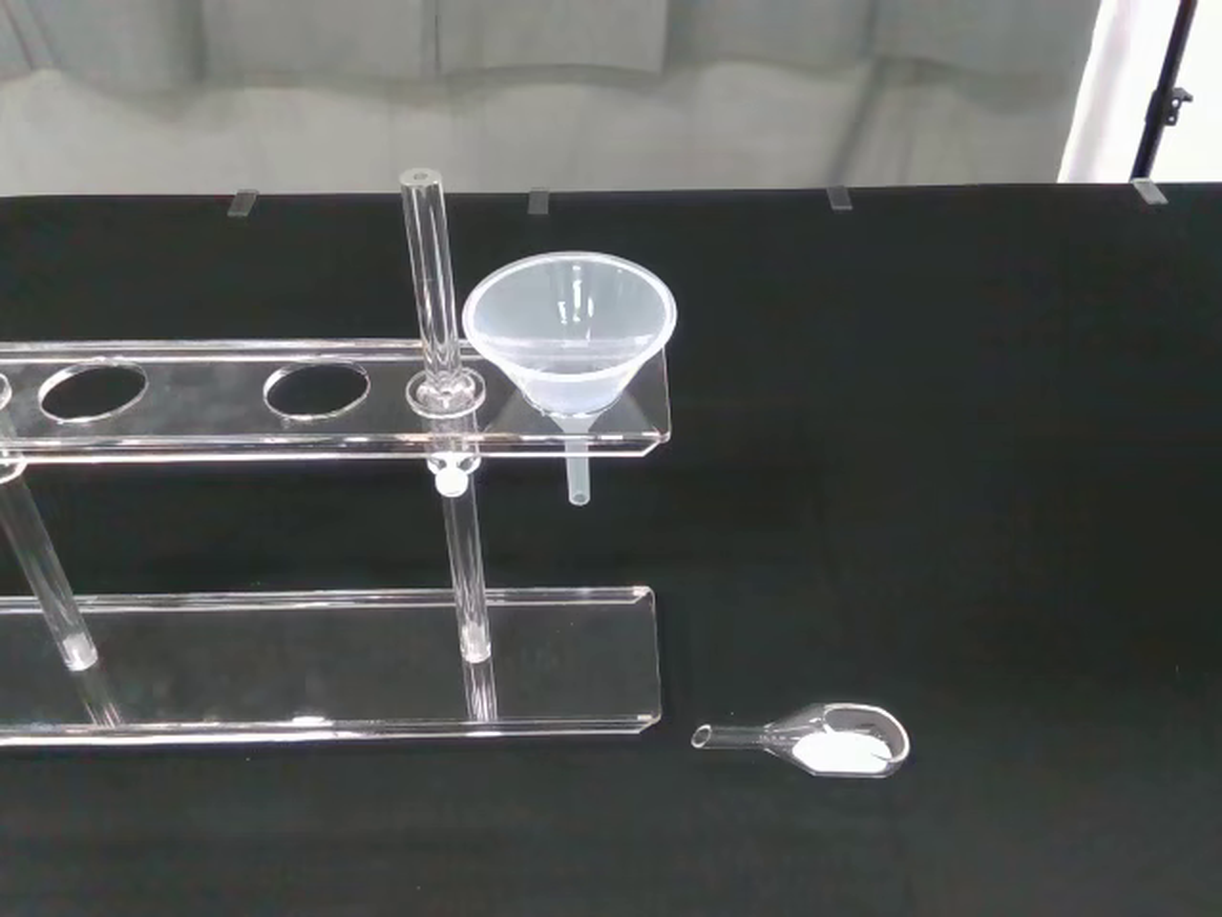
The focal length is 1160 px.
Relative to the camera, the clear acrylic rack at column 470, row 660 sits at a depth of 0.625 metres.
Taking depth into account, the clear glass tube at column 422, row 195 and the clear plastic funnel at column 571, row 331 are 0.094 metres apart.
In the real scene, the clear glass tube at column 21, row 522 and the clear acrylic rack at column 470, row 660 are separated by 0.230 metres, point to point.
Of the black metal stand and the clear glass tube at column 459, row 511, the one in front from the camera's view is the clear glass tube.
